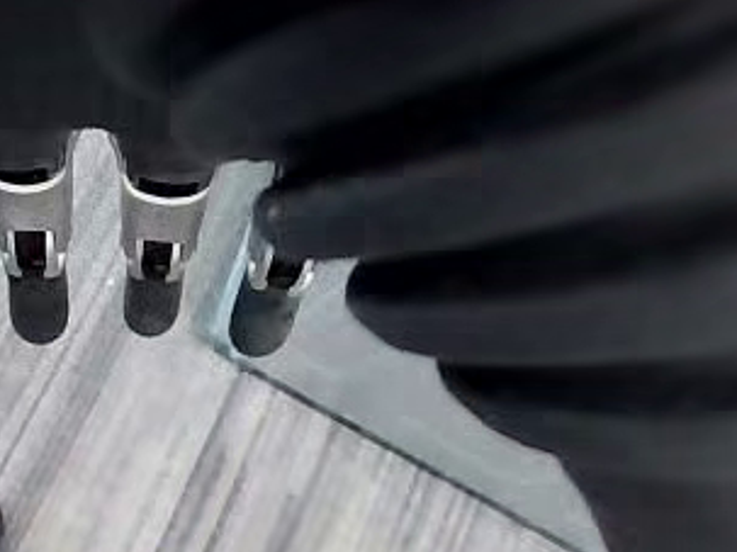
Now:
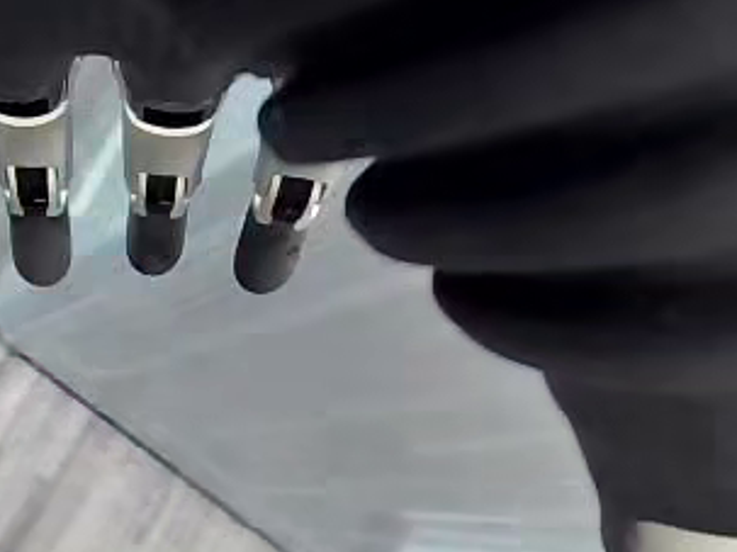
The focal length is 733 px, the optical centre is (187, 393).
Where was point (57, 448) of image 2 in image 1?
[303, 461]
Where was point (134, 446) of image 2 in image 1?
[384, 450]
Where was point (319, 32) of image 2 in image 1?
on the gripper
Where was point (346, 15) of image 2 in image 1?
on the gripper
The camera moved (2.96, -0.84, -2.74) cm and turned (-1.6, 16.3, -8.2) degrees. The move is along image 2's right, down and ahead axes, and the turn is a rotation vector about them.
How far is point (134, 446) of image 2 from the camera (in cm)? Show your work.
In image 1: (384, 450)
Lens distortion: small
With the camera's turn undone = (384, 450) rotated by (1.6, -16.3, 8.2) degrees = (163, 440)
Disparity in x = 163 - 134 = 29 px
Pixels from centre = 163 - 187 = -24 px
Depth = (focal length * move right - pixels from centre * move ahead) / disparity = (733 * 2.96 - (-24) * (-2.74)) / 29 = (2169.68 - 65.76) / 29 = 2103.92 / 29 = 72.5 cm
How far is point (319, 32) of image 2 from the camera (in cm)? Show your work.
In image 1: it moves with the camera, so can't triangulate
Depth: about 6.6 cm
